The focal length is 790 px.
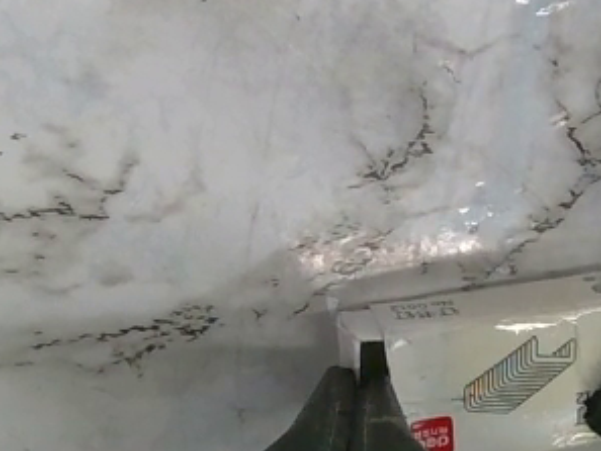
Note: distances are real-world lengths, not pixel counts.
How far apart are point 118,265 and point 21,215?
1.7 cm

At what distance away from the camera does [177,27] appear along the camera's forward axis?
0.434 feet

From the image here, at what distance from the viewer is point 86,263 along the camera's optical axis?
139 mm

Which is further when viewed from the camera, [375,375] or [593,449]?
[593,449]

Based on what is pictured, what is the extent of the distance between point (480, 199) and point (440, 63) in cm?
2.7

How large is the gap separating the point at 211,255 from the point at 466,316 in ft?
0.155

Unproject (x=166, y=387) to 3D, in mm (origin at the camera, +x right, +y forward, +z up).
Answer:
(-24, 148, -30)

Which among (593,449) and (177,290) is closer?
(177,290)

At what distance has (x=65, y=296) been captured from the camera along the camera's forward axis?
140 mm

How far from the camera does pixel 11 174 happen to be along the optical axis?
0.133 metres

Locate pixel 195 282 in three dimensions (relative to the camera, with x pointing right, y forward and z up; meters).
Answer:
(-0.018, 0.144, -0.010)

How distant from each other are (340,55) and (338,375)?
5.5cm

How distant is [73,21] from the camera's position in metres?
0.129

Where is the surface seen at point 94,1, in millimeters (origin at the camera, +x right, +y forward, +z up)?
(-31, 129, 34)

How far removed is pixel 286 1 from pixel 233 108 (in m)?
0.020

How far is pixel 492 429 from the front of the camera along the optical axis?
0.145m

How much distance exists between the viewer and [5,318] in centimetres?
13.9

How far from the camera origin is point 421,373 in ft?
0.458

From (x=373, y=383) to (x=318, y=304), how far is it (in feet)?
0.077

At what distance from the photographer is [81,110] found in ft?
0.436
